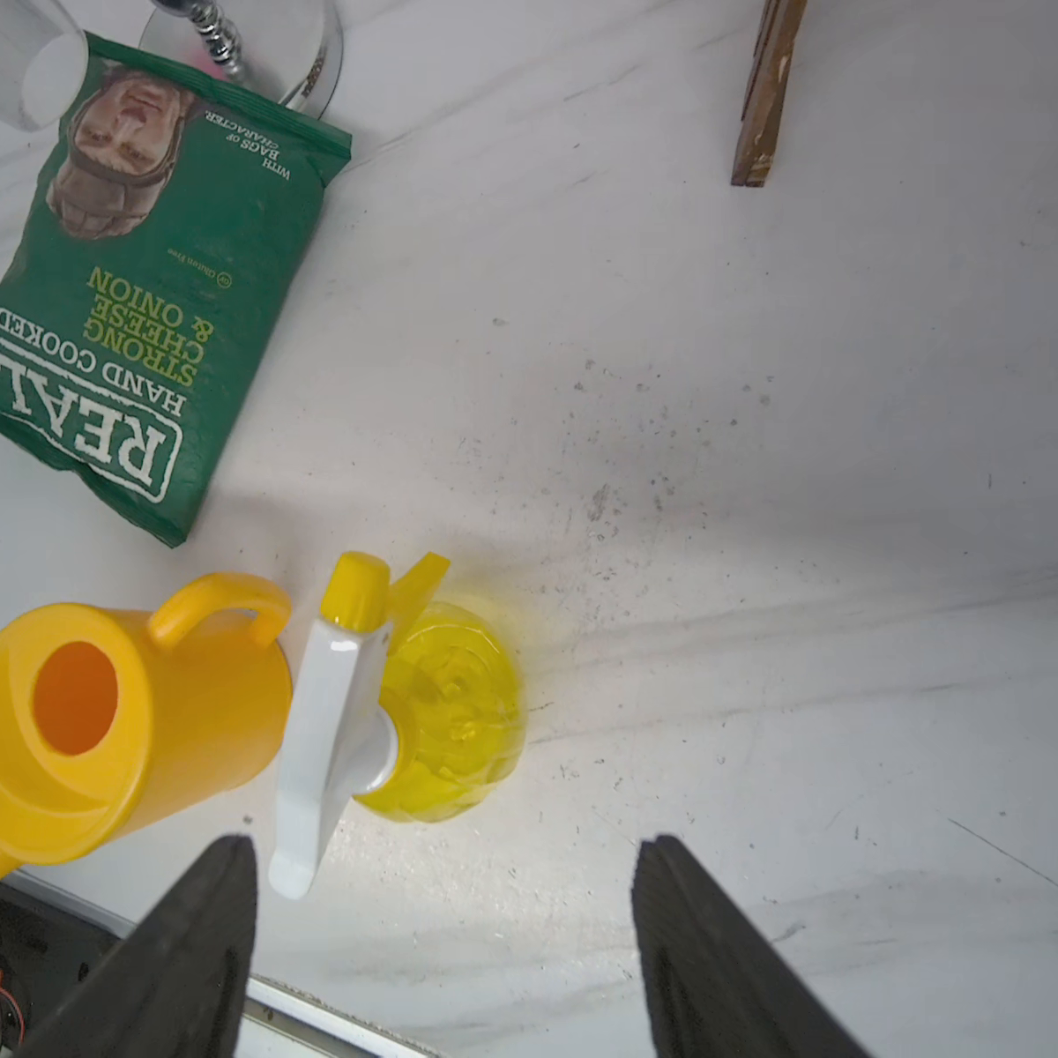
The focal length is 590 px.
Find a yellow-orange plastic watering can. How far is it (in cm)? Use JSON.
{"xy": [113, 765], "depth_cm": 23.0}
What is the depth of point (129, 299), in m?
0.344
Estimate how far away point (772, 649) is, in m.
0.287
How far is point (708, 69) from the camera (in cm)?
33.9
